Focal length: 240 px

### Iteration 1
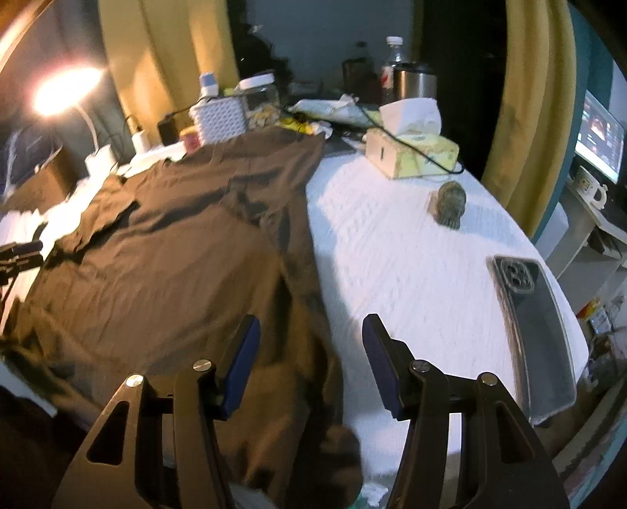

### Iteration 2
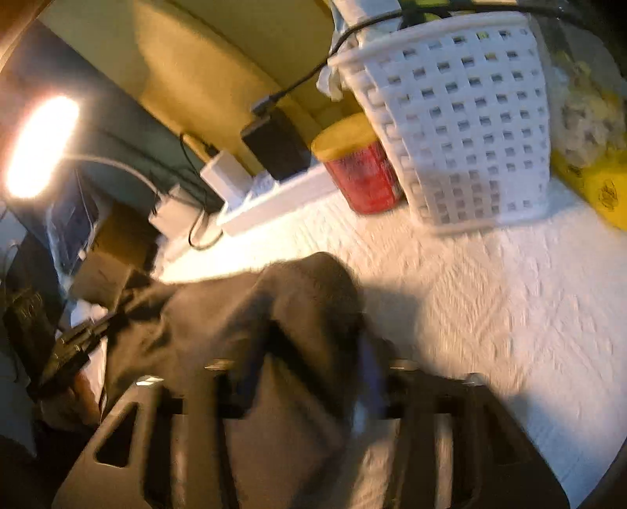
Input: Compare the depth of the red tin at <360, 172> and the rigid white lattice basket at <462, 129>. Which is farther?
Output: red tin
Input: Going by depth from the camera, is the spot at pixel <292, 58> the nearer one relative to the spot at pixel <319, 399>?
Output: No.
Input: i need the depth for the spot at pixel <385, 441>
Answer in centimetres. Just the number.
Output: 7.9
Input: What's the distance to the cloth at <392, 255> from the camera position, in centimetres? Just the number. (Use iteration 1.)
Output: 21.5
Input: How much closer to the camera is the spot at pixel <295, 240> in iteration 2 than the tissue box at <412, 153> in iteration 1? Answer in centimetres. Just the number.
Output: 6.6
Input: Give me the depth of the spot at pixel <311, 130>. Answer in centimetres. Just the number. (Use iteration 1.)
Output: 39.5
